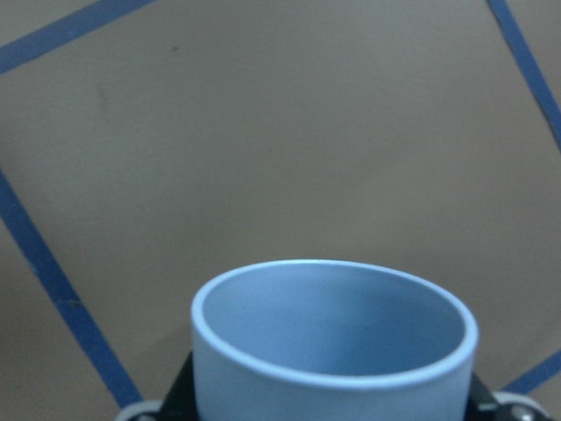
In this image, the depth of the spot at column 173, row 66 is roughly 18.9 centimetres.
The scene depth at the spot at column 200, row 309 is 14.2 centimetres.
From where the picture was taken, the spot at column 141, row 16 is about 18.7 centimetres away.
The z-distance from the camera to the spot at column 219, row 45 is 19.2 centimetres.
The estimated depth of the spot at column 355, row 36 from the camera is 20.1 centimetres.
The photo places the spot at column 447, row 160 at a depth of 20.8 centimetres.
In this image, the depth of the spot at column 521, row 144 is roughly 21.4 centimetres.
